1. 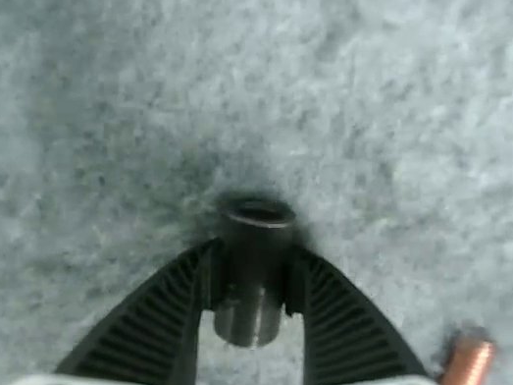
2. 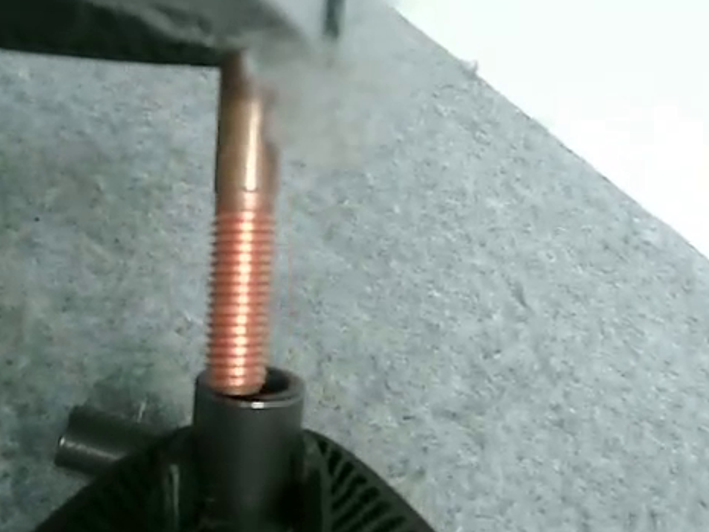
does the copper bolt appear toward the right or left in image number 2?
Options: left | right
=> left
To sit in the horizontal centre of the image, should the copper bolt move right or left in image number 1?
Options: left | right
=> left
